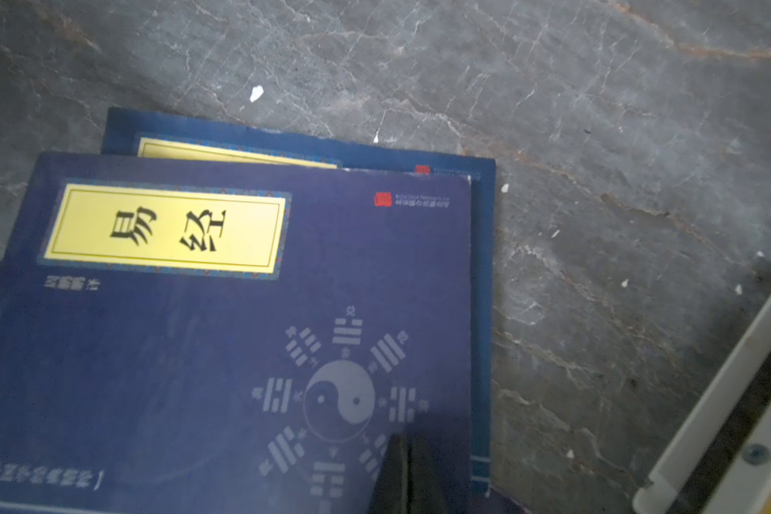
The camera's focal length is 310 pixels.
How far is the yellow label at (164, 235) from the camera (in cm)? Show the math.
Actual span ≈ 3.0 cm
Endpoints: (162, 266), (167, 190)
Span in pixels = √((167 − 162)² + (266 − 190)²) = 76 px
Distance from the camera = focal length × actual span ÷ span in pixels = 310 × 3.0 ÷ 76 = 12.2 cm
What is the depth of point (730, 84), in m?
0.185
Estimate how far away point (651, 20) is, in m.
0.195
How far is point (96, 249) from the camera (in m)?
0.119
